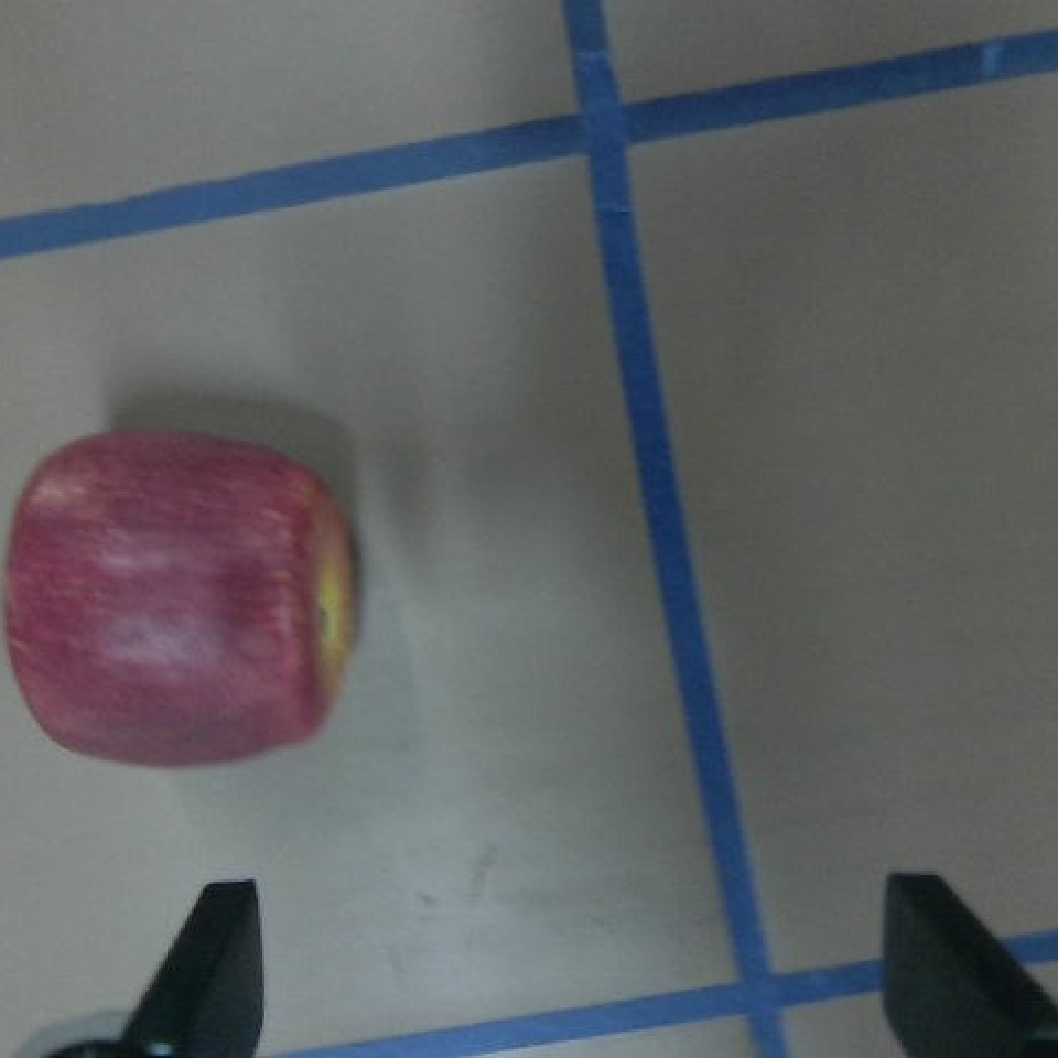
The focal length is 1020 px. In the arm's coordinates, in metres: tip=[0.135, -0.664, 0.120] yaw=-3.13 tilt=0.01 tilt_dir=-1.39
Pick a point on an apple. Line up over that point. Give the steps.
Apple: at (179, 563)
Where the gripper would land: (535, 695)
Offset right in the image ≈ -0.080 m
Offset up in the image ≈ 0.045 m
Image right, in the arm's axes = (cos(yaw), sin(yaw)) = (cos(-3.13), sin(-3.13)) = (-1.000, -0.012)
Image up, in the arm's axes = (-sin(yaw), cos(yaw)) = (0.012, -1.000)
Move = offset right × image right + offset up × image up = -0.080 × (-1.000, -0.012) + 0.045 × (0.012, -1.000) = (0.081, -0.044) m
Target = tip + move = (0.135, -0.664) + (0.081, -0.044) = (0.216, -0.708) m
Distance to move = √(0.081² + (-0.044)²) = 0.092 m
Lined up before the move (within 0.02 m)? 0.092 ≥ 0.02, so no
